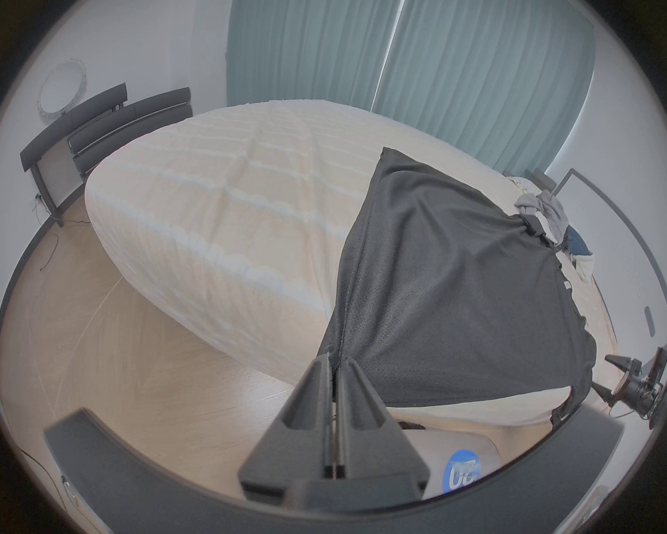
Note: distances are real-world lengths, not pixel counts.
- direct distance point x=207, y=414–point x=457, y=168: 41 inches
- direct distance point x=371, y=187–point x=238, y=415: 23 inches
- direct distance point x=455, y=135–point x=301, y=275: 71 inches
